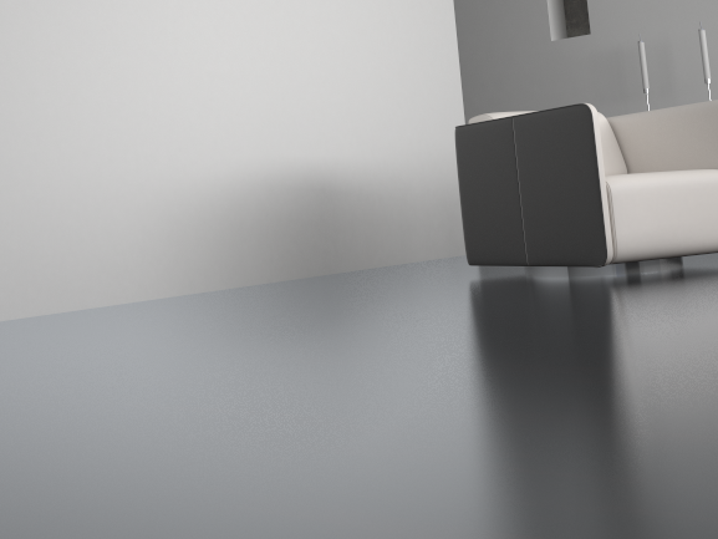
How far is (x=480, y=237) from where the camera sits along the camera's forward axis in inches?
189

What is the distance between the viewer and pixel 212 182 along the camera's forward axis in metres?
5.16

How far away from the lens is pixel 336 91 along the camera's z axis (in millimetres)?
5990

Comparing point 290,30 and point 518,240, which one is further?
point 290,30

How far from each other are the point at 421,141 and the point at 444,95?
0.44 m

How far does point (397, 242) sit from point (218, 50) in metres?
1.75

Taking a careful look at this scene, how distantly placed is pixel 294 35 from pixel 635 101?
126 inches

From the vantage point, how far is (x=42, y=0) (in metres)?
4.34

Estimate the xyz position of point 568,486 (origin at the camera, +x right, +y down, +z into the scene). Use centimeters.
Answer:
(22, 23, 127)

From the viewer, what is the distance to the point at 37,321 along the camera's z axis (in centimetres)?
404

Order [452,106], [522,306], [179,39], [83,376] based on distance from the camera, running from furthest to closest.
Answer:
[452,106] > [179,39] > [522,306] > [83,376]

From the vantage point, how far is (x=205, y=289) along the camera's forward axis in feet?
16.8

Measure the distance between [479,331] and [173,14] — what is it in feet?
9.17

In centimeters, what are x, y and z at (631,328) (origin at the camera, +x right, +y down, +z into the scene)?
(63, 13, 267)

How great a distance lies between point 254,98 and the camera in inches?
213

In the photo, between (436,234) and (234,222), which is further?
(436,234)

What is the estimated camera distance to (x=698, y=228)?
4.39 metres

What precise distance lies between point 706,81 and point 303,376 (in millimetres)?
5789

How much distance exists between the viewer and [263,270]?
17.8 ft

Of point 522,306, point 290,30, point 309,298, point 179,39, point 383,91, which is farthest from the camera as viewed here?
point 383,91

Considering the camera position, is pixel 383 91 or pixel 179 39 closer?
pixel 179 39

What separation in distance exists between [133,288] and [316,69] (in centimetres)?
177

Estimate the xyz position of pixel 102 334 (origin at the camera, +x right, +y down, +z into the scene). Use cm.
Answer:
(-79, 20, 338)
